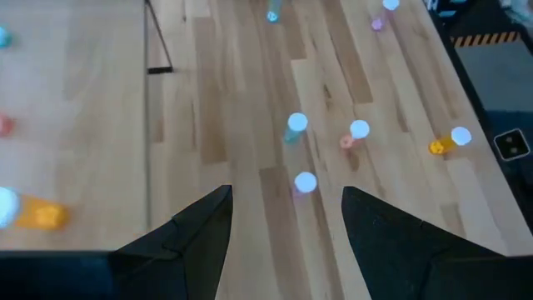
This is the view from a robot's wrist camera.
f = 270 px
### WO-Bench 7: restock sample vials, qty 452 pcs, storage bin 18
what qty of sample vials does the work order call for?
452 pcs

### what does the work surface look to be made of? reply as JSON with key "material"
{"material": "wood"}

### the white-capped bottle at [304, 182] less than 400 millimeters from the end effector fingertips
Yes.

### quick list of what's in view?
A wooden tabletop with several small colored items with pale blue tops, a black gripper, and some dark gear at the right edge.

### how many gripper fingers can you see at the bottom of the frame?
Two fingers

